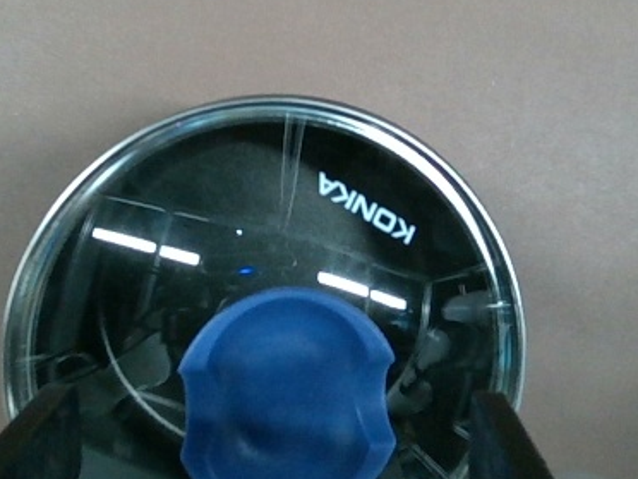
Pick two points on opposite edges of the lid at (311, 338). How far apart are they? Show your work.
Physical size ≈ 16.7 cm
Edges: (6, 338), (523, 338)
Size in the image = 523 − 6 = 517 px
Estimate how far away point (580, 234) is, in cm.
32.0
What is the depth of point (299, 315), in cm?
17.4
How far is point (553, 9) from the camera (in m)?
0.316
